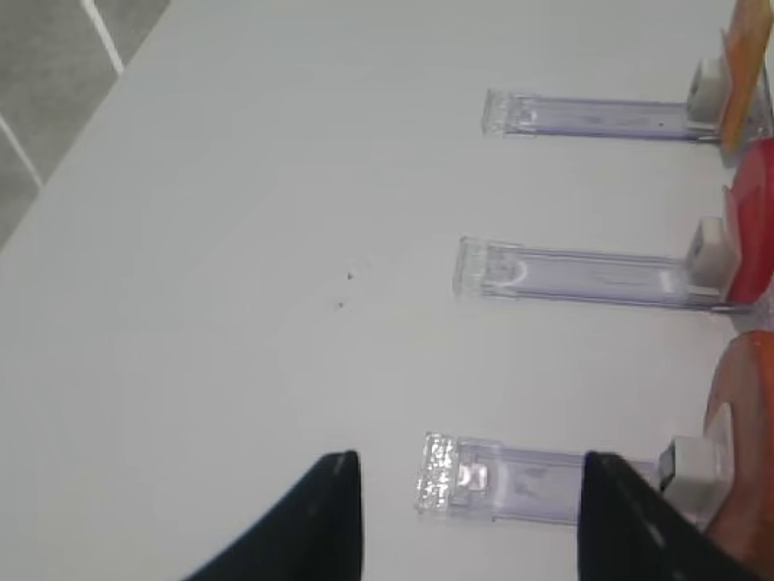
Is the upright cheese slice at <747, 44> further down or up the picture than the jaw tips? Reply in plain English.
In the picture, the upright cheese slice at <747, 44> appears further up.

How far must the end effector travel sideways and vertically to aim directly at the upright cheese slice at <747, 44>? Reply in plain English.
Jog 16.2 cm right and 6.5 cm up.

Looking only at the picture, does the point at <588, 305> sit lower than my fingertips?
No.

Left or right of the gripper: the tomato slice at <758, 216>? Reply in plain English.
The tomato slice at <758, 216>? right.

